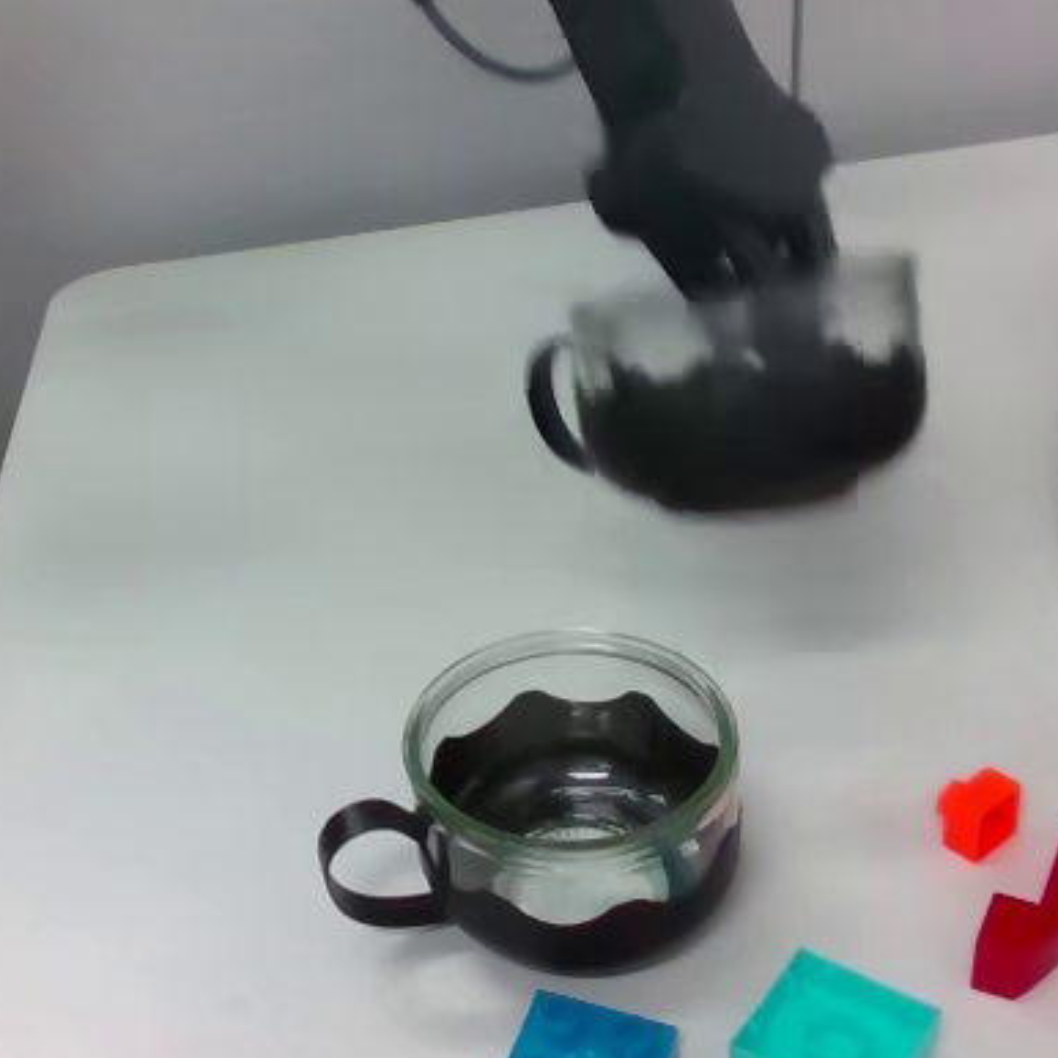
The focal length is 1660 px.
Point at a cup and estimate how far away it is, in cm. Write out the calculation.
Position in the image: (571, 755)
Edges: (403, 756), (737, 842)
Size in the image = √((737 − 403)² + (842 − 756)²) = 345 px
Physical size ≈ 7.7 cm
Distance from the camera = focal length × physical size ÷ size in the image = 1660 × 7.7 ÷ 345 = 37.0 cm
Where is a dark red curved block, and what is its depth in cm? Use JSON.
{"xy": [1029, 938], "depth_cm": 35.4}
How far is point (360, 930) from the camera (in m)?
0.401
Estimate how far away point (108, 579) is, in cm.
54.0
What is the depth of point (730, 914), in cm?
38.8
